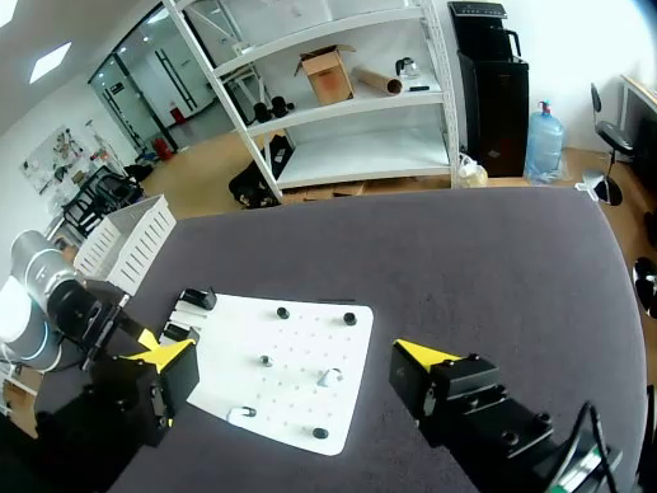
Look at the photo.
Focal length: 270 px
Between pixel column 167, row 60 and the white board located at column 292, row 332, the one lying at greater depth is pixel column 167, row 60.
The estimated distance from pixel column 263, row 175 to the white board located at column 292, row 332 is 154 centimeters.
The nearer to the camera, of pixel column 502, row 80 and pixel column 230, row 206, is pixel column 502, row 80.
